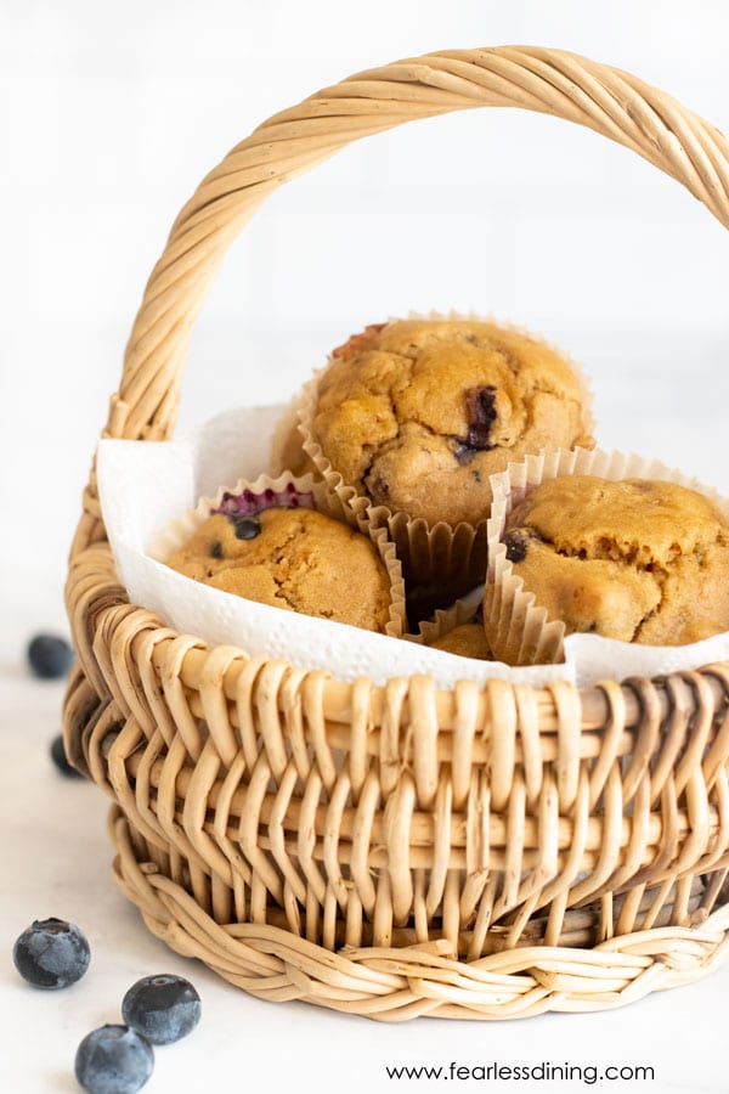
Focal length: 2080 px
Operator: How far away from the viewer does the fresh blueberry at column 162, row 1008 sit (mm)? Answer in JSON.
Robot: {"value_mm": 442}
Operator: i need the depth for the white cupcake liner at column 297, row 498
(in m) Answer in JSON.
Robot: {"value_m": 0.520}
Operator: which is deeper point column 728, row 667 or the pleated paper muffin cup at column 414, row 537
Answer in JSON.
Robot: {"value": "pleated paper muffin cup at column 414, row 537"}
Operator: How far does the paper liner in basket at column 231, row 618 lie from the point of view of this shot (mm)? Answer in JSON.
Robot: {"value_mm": 443}
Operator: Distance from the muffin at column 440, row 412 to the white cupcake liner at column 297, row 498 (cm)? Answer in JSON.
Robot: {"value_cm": 4.5}
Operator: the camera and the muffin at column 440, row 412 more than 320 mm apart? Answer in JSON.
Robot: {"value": true}
